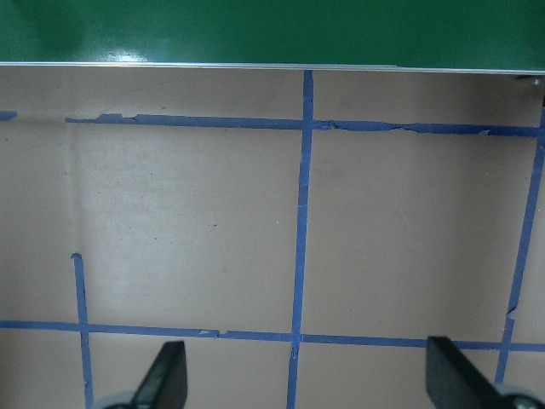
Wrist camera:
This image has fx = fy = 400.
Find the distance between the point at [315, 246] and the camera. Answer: 43.2 cm
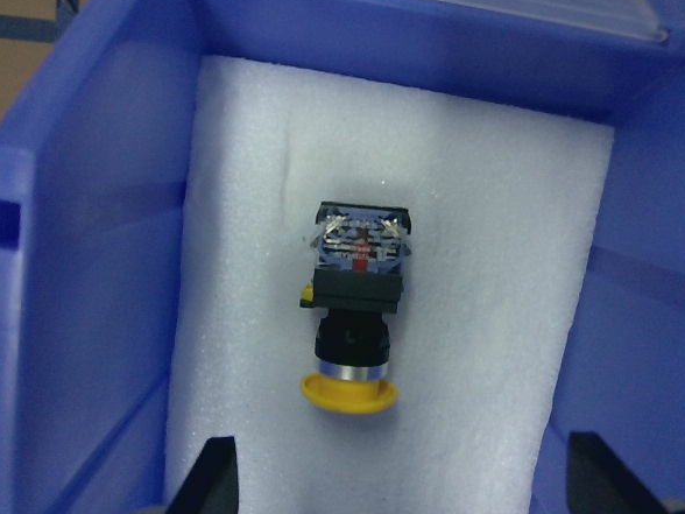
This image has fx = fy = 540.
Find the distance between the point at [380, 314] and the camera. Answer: 21.1 cm
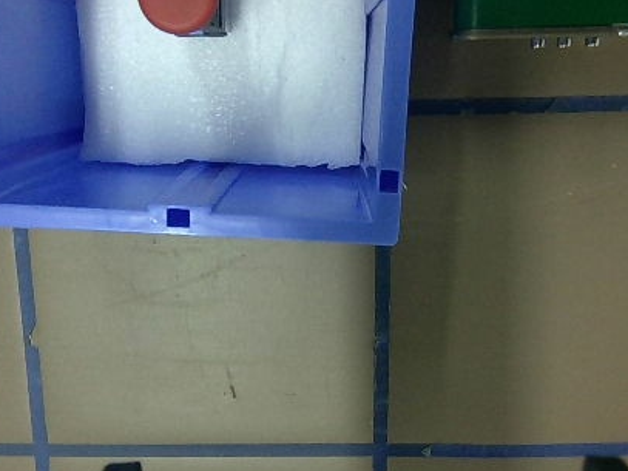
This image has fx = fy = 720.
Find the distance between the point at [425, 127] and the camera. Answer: 45.3 cm
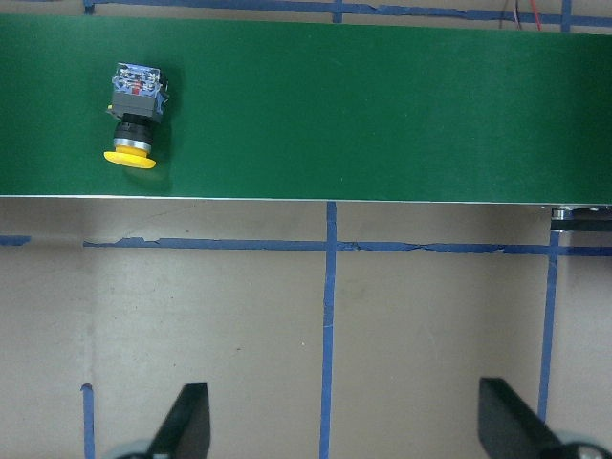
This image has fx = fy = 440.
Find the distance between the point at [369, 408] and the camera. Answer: 47.6 cm
